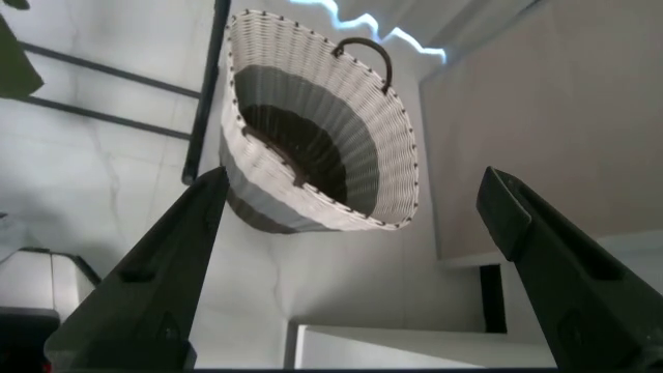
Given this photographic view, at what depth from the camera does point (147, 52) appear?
3.242 ft

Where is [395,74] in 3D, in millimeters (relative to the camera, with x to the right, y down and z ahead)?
(278, -474, 1414)

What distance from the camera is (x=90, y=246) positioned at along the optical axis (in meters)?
0.799

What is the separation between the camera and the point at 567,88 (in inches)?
37.55

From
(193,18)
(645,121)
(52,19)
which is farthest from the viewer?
(193,18)

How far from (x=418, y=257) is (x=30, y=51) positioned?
1287 millimetres

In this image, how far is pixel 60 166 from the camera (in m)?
0.817

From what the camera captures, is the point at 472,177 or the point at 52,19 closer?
the point at 52,19

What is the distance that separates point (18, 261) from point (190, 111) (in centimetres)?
57.5

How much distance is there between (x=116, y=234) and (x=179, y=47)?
1.948 ft

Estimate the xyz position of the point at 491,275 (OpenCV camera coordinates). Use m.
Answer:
(0.604, 0.331, 1.241)

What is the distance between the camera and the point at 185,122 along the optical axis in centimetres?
97.8

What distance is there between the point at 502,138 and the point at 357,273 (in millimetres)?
651

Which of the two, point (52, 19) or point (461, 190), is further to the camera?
point (461, 190)

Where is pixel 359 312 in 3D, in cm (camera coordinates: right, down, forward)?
(9.6, 39.3, 104.3)

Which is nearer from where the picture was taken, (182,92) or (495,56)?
(182,92)

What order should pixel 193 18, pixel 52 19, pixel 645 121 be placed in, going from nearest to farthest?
pixel 645 121
pixel 52 19
pixel 193 18

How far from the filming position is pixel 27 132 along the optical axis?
31.80 inches

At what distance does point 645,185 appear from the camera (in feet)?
2.505

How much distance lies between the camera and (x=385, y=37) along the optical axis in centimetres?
143.1

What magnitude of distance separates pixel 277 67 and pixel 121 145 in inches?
18.62

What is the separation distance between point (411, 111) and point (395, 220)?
2.748ft

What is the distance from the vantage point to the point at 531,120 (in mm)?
1027
